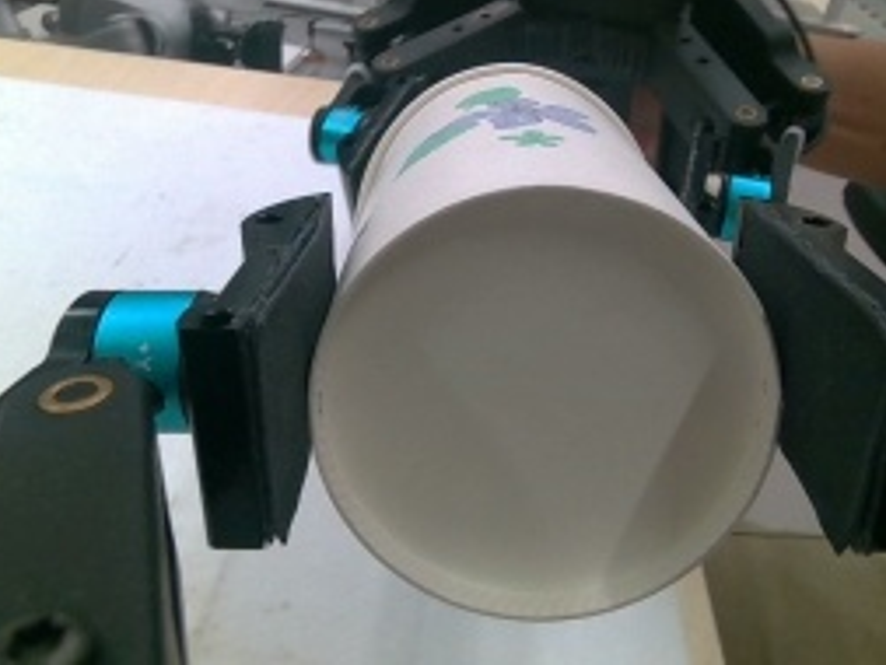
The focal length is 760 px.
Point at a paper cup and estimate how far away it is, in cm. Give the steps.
Location: (544, 383)
Edges: (338, 504), (692, 224)
Size in the image = √((692 - 338)² + (504 - 224)²) = 451 px
True size ≈ 5.0 cm
Depth = focal length × true size / size in the image = 760 × 5.0 / 451 = 8.4 cm
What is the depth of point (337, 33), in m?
2.45
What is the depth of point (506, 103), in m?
0.12
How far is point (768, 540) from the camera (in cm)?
37.1
